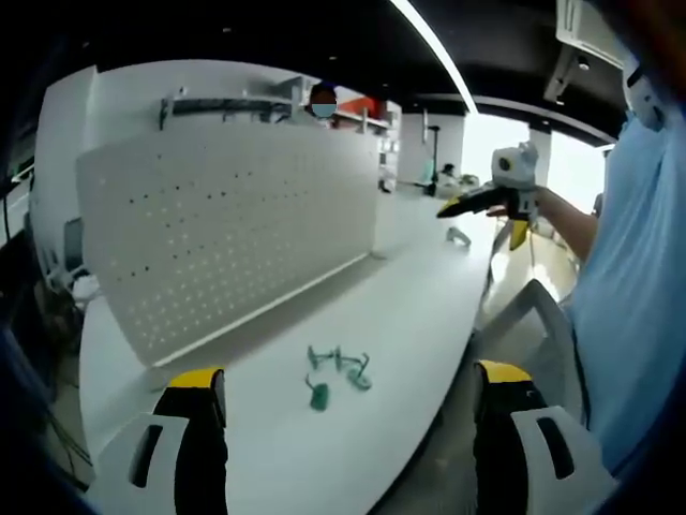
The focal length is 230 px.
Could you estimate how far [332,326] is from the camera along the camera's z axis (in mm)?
428

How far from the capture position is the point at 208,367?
0.303m

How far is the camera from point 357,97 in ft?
12.106

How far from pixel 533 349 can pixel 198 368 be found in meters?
0.567

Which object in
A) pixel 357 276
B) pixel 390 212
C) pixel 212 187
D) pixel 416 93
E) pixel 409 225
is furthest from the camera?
pixel 416 93

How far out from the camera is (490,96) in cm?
287.0

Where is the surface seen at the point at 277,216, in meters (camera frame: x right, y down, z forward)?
(-0.133, -0.088, 0.420)

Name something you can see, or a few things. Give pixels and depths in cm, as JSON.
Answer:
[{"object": "upright white perforated mounting plate", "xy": [236, 231], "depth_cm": 36.0}, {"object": "white table", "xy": [407, 311], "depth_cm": 47.3}]

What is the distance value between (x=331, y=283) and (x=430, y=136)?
5089mm

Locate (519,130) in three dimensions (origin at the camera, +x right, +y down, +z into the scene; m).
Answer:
(3.857, -2.925, 3.317)

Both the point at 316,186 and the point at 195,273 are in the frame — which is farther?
the point at 316,186

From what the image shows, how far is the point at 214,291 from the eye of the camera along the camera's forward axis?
1.160 feet

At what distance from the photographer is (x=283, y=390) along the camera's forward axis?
29.0 cm

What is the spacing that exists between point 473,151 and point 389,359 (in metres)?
5.537

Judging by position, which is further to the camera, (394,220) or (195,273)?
(394,220)

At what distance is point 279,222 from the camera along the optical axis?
0.429 metres

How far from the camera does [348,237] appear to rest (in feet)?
2.066

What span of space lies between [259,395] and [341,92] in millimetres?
4517
